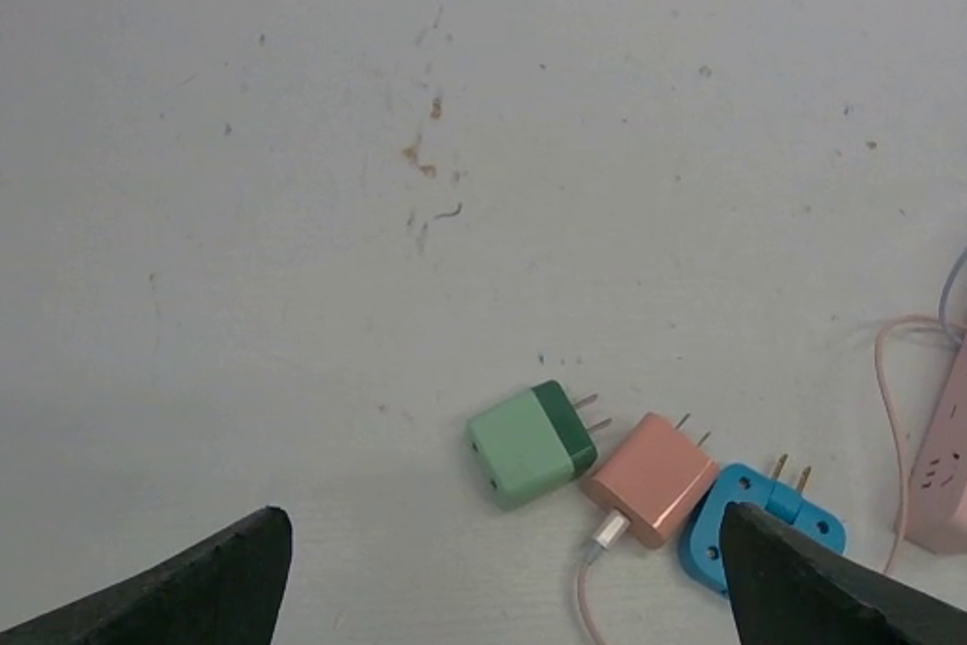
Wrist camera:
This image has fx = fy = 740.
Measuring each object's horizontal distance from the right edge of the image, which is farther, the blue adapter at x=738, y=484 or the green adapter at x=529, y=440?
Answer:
the green adapter
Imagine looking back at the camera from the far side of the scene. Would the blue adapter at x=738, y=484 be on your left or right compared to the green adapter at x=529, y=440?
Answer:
left
